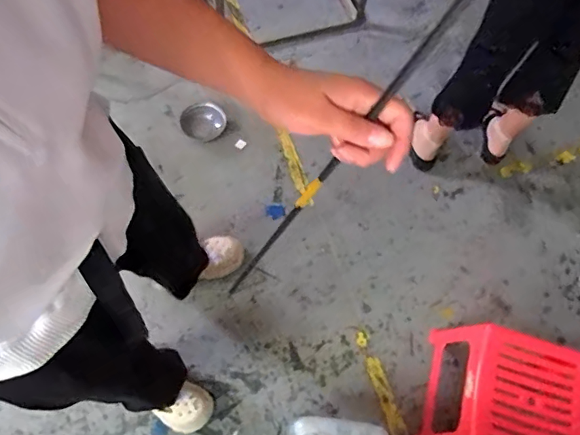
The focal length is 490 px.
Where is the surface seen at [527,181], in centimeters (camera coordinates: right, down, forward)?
(72.3, -11.0, 154.1)

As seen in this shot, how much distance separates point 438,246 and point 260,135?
618mm

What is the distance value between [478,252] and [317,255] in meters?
0.461

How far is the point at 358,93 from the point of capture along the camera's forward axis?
1.192 feet

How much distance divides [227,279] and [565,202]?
1032 mm

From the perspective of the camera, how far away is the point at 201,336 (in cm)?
124.9

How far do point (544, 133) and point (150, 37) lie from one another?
1515 mm

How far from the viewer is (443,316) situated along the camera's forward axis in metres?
1.322

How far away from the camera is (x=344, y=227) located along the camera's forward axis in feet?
4.636

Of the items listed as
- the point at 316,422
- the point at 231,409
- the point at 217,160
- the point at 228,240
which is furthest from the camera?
the point at 217,160

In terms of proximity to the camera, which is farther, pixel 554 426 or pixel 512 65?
pixel 512 65

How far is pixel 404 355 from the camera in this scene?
4.224 feet

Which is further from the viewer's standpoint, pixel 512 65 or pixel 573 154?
pixel 573 154

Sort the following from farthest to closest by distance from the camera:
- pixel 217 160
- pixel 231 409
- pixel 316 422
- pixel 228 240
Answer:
pixel 217 160 > pixel 228 240 > pixel 231 409 > pixel 316 422

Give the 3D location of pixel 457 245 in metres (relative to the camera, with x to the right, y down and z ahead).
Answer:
(0.476, 0.081, 1.425)

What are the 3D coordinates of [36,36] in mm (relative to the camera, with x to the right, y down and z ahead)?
(-140, -100, 261)

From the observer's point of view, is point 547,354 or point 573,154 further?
point 573,154

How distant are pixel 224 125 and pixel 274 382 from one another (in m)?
0.776

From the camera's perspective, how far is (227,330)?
127.1cm

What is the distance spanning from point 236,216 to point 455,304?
64.8cm

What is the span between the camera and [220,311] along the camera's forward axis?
1296 millimetres

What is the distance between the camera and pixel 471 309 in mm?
1345

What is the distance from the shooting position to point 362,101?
364mm
